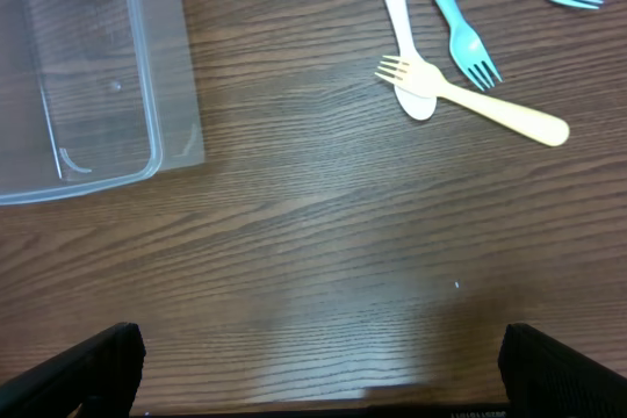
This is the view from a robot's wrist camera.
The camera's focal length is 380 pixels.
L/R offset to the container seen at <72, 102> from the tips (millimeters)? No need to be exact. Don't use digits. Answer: Left: two hundred forty-two millimetres
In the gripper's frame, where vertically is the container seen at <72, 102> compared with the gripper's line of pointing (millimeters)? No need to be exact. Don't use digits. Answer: Up: twelve millimetres
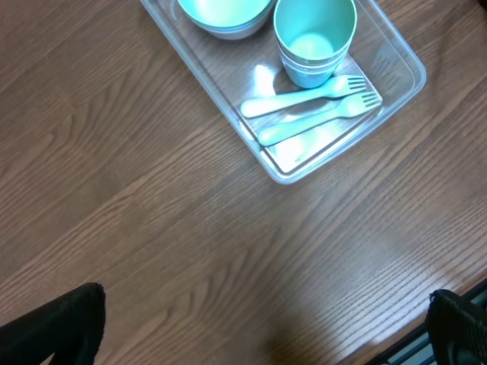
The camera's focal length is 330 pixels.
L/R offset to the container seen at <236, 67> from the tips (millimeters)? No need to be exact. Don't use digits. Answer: Left: forty-one millimetres
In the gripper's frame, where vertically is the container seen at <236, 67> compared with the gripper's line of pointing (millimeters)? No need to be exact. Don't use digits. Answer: Up: nineteen millimetres
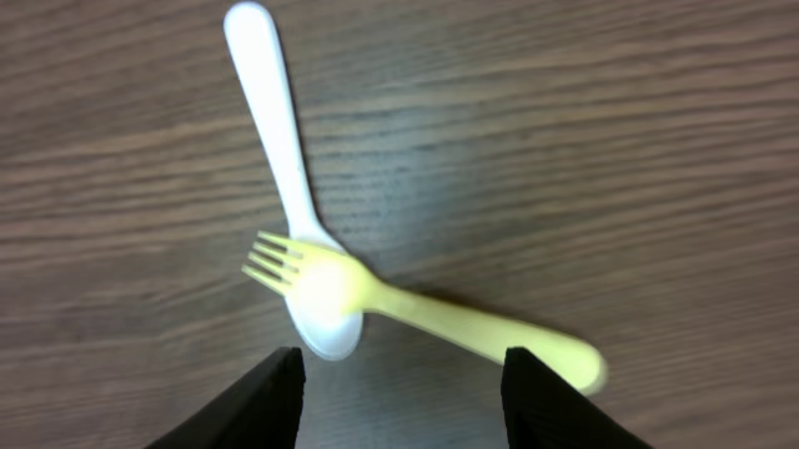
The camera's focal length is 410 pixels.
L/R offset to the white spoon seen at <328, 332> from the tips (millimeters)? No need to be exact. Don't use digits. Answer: Left: twenty-eight millimetres
